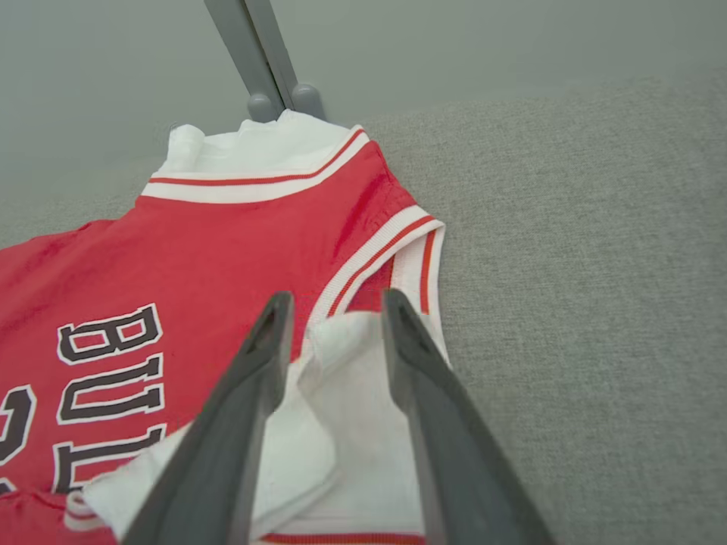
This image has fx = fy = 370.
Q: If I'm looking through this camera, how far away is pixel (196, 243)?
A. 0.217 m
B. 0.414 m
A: A. 0.217 m
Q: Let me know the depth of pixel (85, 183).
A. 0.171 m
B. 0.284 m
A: B. 0.284 m
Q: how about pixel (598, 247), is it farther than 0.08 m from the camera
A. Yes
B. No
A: A. Yes
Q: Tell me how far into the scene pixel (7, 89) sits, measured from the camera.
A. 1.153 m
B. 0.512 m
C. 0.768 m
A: B. 0.512 m
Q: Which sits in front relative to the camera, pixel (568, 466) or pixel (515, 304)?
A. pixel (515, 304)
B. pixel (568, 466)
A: B. pixel (568, 466)
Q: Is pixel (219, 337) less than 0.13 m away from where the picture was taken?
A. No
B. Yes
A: A. No
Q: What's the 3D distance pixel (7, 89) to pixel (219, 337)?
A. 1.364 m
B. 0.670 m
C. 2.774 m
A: B. 0.670 m
